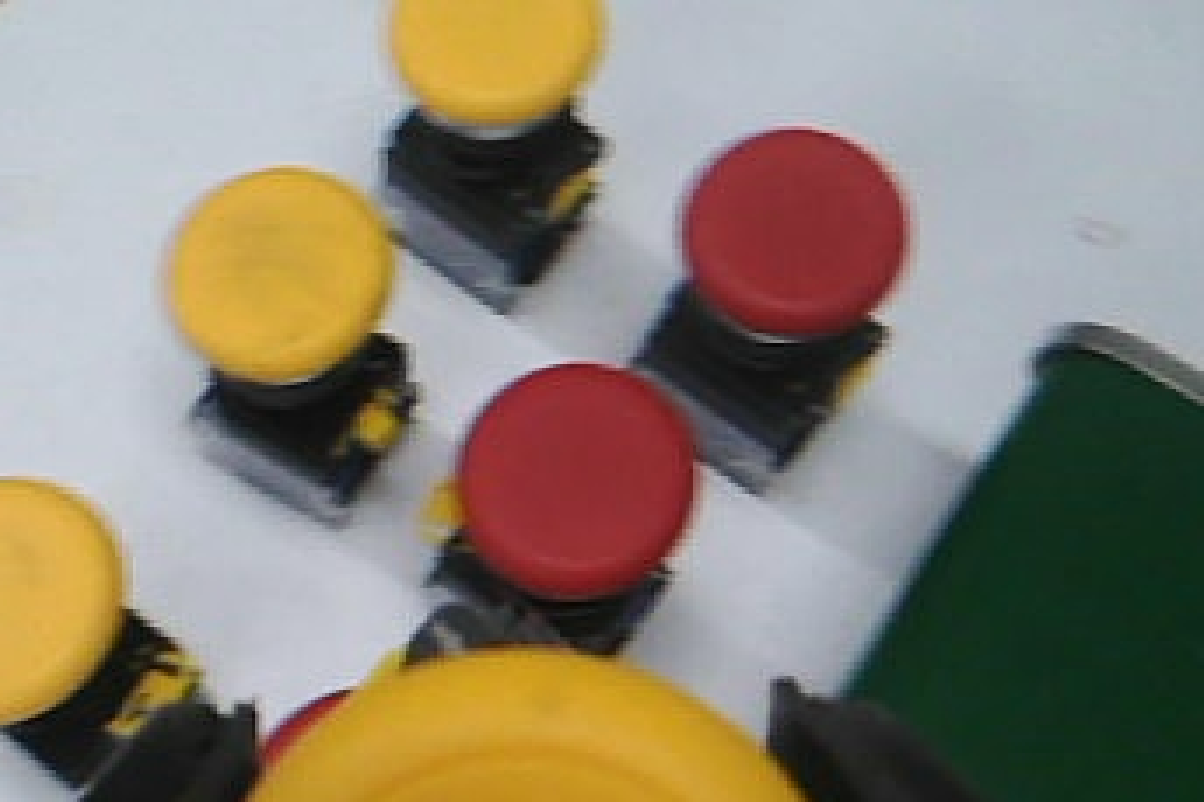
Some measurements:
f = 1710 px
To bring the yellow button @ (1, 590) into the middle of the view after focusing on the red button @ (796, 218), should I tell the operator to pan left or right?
Left
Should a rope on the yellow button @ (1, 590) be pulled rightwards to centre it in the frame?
Yes
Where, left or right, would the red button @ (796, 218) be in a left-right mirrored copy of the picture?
Left
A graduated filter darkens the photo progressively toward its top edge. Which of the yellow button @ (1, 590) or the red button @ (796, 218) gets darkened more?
The red button
